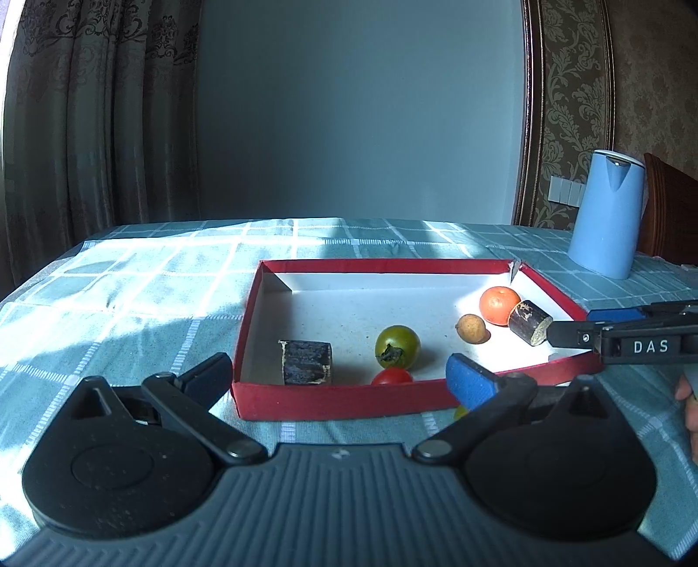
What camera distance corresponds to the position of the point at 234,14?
0.920m

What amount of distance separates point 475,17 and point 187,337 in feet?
4.245

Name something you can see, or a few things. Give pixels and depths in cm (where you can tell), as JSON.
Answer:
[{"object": "red-rimmed tray", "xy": [332, 399], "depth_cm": 17.8}, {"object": "teal checked tablecloth", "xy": [131, 284], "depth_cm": 33.5}, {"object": "small tan fruit", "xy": [470, 328], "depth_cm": 26.2}, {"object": "blue kettle", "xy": [609, 214], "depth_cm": 43.2}, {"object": "red cherry tomato", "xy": [391, 376]}, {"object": "small yellowish fruit", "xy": [460, 411]}]

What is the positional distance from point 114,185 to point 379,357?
947mm

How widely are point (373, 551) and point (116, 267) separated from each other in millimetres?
468

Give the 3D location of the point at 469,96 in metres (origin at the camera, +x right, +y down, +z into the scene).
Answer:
(0.449, -0.630, 0.946)

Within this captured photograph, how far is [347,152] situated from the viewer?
3.604 feet

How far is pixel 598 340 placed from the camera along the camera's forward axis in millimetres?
154

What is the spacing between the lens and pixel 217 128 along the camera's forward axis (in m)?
1.110

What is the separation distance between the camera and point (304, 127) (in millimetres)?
1081

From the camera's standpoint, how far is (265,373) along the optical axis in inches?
8.78

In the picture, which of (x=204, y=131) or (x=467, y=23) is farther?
(x=204, y=131)

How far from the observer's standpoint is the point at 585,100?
2.553 feet

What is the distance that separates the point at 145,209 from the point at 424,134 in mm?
956

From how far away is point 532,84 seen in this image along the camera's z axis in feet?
2.621

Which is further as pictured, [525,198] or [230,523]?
[525,198]

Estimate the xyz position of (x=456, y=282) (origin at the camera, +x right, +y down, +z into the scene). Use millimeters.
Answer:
(136, 7, 369)

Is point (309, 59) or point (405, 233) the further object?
point (309, 59)
